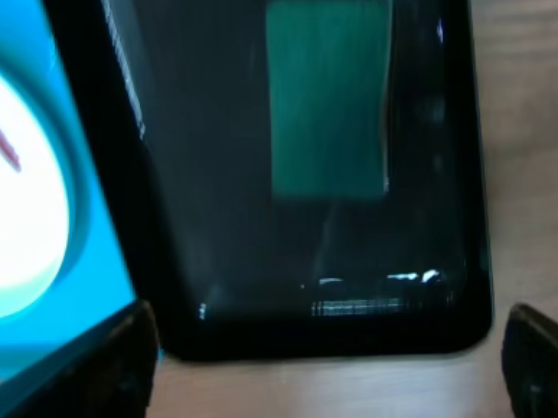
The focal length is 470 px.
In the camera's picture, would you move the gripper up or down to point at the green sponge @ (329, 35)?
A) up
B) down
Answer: A) up
